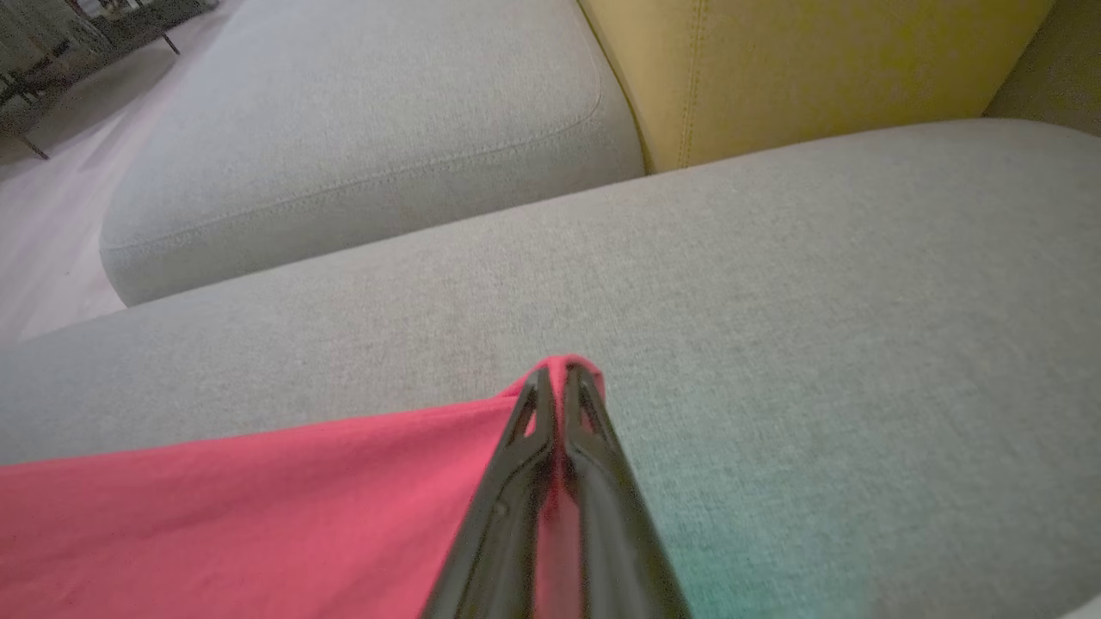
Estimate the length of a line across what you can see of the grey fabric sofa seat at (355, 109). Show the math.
Real span: about 47.5 cm
Edge pixels: (132, 166), (598, 48)
Apparent span = sqrt((598 - 132)^2 + (166 - 48)^2) = 481 px
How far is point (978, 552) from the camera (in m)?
0.113
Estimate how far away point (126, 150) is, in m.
1.283
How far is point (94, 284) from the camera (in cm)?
91.8
